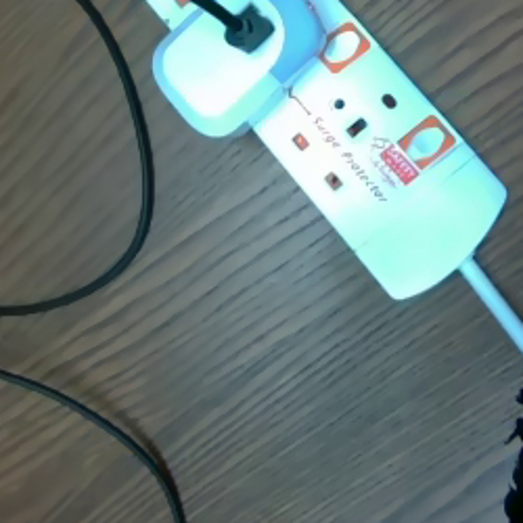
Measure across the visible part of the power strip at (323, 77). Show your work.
True size ≈ 6.4 cm
Opposite edges: (257, 133), (371, 38)
Size in the image = √((371 - 257)² + (133 - 38)²) = 148 px
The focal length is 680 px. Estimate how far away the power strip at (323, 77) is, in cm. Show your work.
Depth = focal length × true size / size in the image = 680 × 6.4 / 148 = 29.4 cm
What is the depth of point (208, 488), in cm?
34.3
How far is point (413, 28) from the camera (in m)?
0.307
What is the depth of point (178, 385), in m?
0.346
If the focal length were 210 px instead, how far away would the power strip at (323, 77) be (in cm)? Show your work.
Depth = focal length × true size / size in the image = 210 × 6.4 / 148 = 9.1 cm
